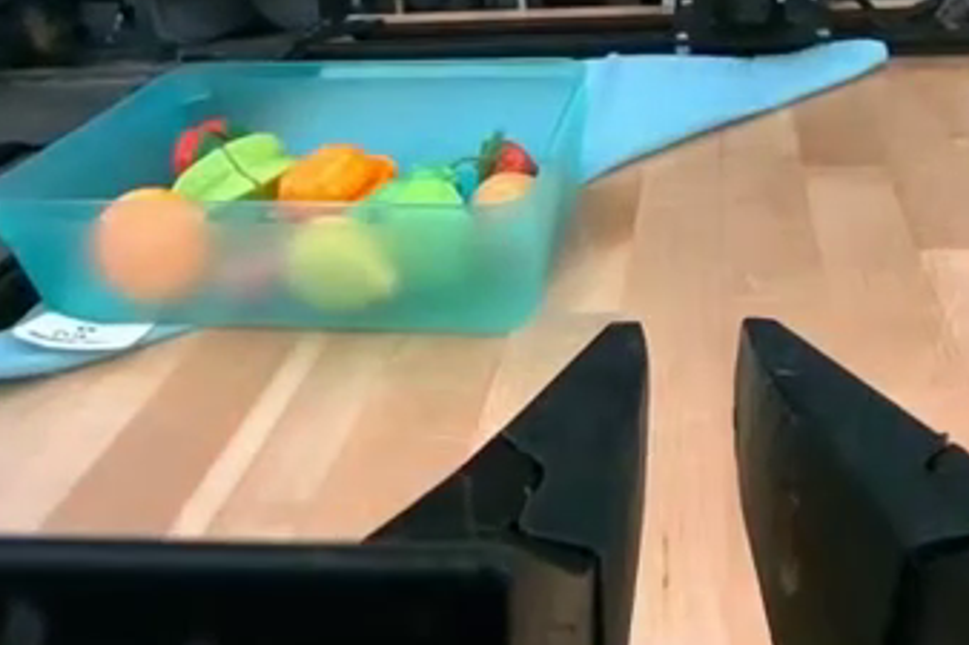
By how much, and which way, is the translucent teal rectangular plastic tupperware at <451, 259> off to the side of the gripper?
7.3 centimeters to the left
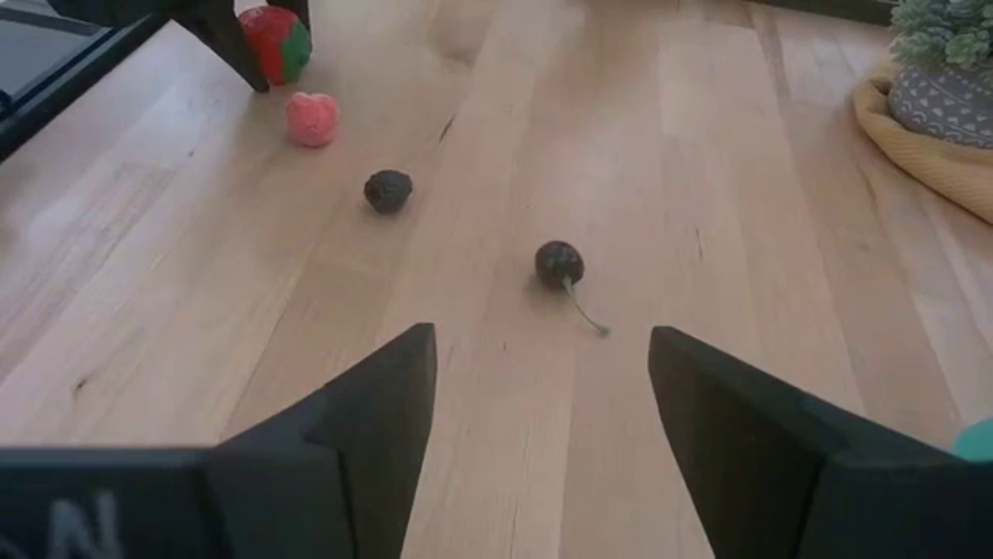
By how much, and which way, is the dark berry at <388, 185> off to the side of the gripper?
6.8 centimeters to the left
